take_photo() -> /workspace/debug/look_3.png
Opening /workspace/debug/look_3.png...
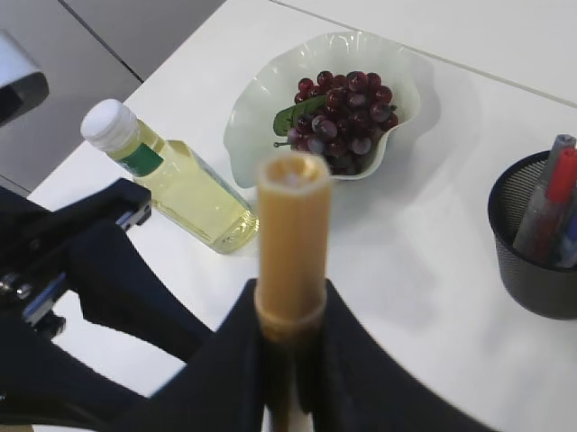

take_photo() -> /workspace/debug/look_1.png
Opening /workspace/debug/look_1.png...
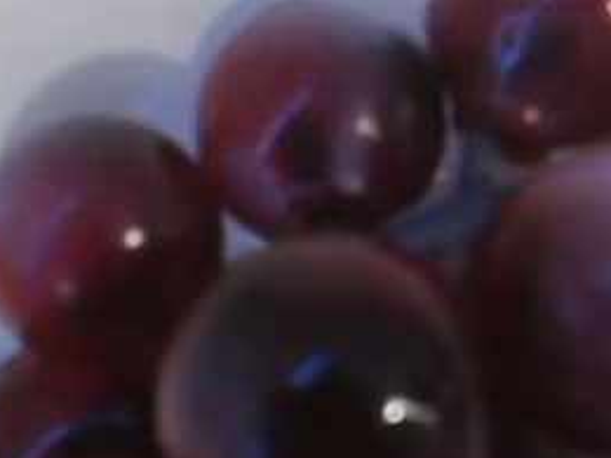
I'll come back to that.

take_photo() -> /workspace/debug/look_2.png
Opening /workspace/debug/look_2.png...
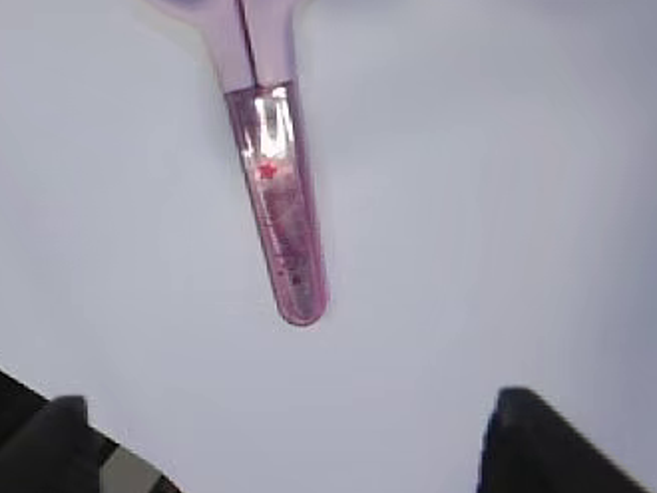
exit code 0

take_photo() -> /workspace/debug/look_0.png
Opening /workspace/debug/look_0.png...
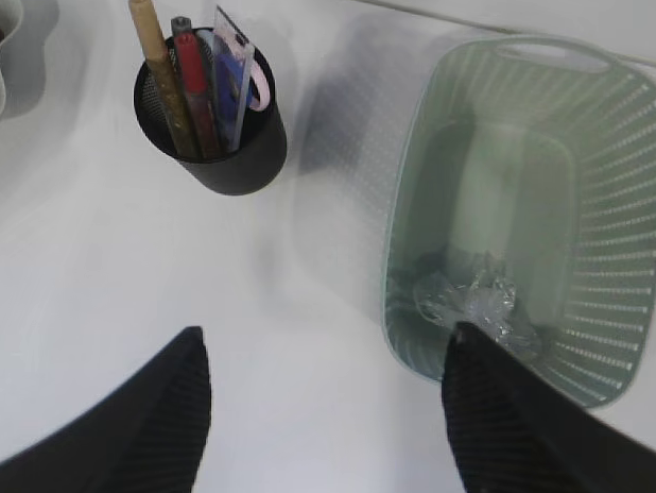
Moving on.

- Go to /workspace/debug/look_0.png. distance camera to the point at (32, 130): 41.4 cm
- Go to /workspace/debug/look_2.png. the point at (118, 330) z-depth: 28.2 cm
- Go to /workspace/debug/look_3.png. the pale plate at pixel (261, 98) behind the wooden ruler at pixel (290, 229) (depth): 47.4 cm
